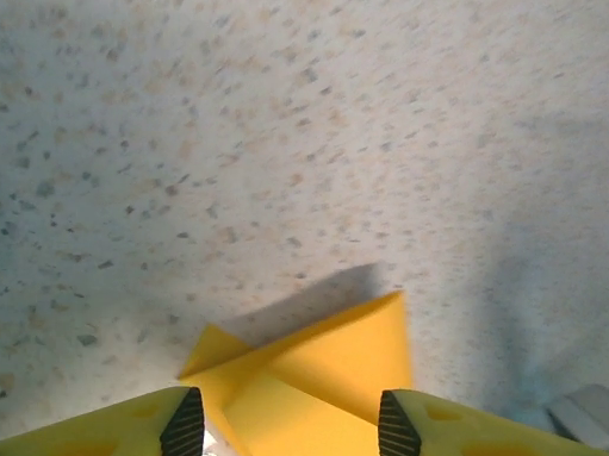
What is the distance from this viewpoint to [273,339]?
0.450 ft

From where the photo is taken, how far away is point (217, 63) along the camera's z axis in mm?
125

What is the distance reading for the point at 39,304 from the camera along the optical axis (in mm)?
98

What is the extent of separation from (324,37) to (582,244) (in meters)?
0.215

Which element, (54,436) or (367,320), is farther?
(367,320)

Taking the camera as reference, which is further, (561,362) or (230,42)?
(561,362)

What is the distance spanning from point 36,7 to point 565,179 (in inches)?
10.26

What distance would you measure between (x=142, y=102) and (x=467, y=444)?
99 millimetres

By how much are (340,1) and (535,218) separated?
154 millimetres

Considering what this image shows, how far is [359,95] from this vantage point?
159 mm

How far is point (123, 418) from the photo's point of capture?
0.238ft

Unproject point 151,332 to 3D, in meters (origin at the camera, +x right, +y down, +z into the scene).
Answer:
(-0.038, 0.026, 0.114)

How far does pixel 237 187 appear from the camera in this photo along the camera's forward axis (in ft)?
0.423

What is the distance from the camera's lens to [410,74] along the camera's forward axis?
0.577 feet

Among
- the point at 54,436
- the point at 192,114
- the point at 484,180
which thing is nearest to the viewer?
the point at 54,436

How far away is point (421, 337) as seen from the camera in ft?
0.597

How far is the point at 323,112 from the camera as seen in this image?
0.489 feet

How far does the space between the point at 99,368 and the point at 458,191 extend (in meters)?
0.152

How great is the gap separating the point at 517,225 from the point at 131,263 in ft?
0.616

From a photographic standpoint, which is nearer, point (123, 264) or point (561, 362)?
point (123, 264)

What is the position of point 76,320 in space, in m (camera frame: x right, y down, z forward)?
(-0.052, 0.021, 0.102)

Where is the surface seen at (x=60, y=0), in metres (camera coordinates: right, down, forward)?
(-0.054, -0.050, 0.100)

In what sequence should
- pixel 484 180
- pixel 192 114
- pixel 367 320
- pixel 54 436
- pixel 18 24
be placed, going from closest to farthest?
pixel 54 436 < pixel 18 24 < pixel 192 114 < pixel 367 320 < pixel 484 180
